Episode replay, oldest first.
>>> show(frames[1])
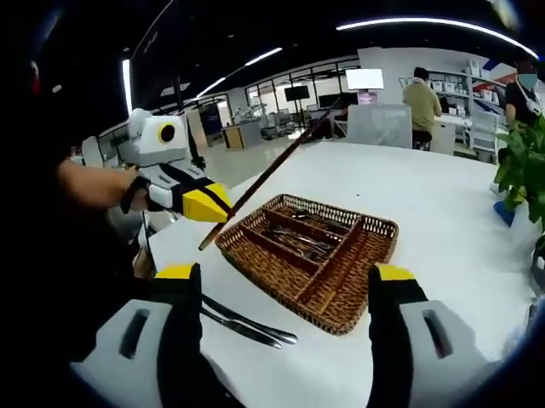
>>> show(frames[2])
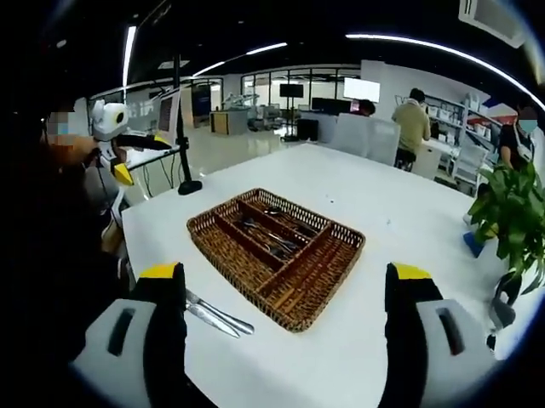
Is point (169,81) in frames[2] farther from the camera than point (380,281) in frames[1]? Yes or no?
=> yes
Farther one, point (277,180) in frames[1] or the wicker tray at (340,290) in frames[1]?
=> point (277,180) in frames[1]
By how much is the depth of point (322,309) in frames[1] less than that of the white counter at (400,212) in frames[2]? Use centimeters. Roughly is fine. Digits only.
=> 28
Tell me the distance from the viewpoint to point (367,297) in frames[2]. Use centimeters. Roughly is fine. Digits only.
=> 27
